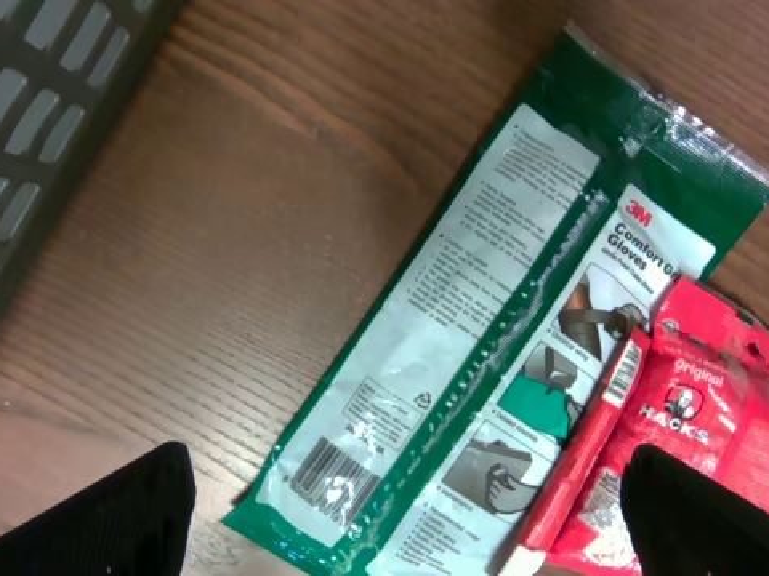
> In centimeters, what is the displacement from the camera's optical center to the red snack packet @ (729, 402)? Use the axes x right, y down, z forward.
(15.6, 5.5, 24.8)
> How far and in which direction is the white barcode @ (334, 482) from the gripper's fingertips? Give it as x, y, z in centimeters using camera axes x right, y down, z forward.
(-3.4, 6.3, 16.3)
